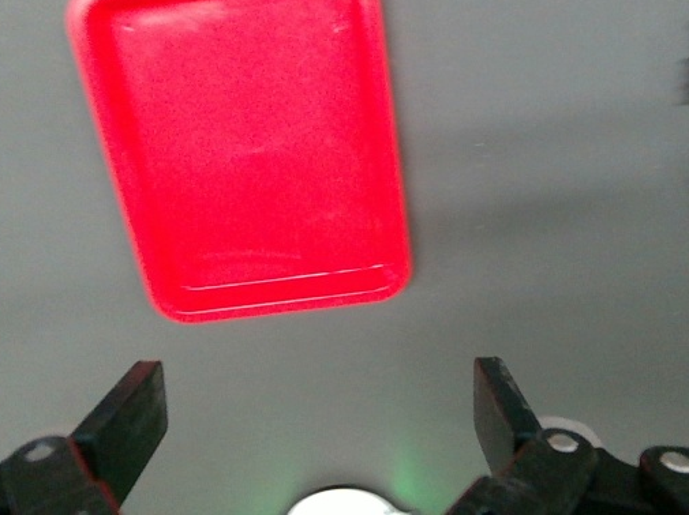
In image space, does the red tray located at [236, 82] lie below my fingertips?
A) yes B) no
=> B) no
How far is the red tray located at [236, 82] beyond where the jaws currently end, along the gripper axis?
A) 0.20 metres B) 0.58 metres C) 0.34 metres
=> C) 0.34 metres
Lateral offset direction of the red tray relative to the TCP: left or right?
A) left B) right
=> A) left
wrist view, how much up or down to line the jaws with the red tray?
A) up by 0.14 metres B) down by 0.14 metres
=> A) up by 0.14 metres
